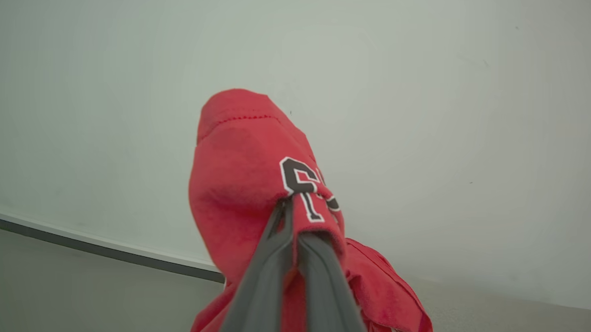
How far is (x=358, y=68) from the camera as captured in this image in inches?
23.61

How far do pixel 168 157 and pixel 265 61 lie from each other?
14.43 inches

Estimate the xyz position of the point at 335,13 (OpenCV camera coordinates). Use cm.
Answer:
(9.1, -34.7, 57.5)

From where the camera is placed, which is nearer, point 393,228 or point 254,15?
point 254,15

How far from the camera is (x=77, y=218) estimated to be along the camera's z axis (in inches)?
29.24

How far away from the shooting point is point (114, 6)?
59.3 centimetres

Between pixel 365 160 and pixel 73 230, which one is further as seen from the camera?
pixel 73 230

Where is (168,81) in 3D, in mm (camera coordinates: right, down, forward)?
(-322, -212, 631)

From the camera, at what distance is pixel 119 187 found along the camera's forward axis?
709 millimetres

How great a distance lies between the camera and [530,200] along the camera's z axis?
650 millimetres

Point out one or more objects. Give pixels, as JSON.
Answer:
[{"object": "fabric", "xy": [240, 172]}]

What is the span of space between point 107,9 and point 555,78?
3.632 feet

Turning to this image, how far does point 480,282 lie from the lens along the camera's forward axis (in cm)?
72.6

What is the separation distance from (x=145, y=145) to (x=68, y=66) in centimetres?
27.4

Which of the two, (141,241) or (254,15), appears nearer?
(254,15)

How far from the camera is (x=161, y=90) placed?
63.7 cm

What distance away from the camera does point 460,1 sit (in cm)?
55.0

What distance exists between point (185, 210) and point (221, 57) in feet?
1.42
